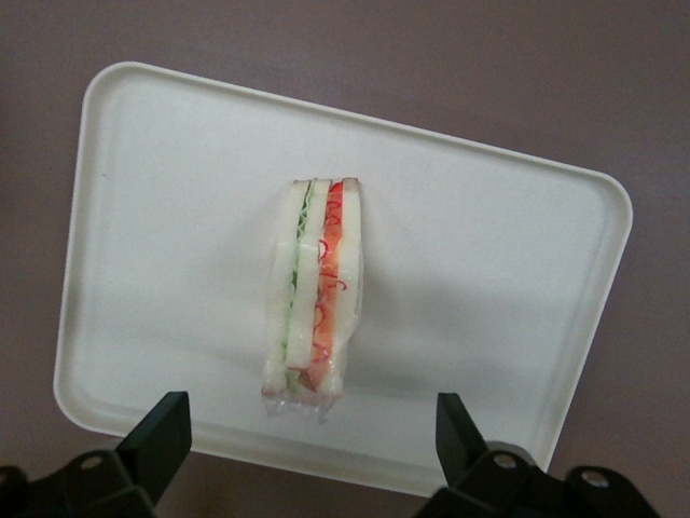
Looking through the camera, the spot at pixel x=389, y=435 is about 0.328 m away.
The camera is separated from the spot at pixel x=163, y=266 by 0.303 m.
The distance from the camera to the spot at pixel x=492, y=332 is 0.314 m.
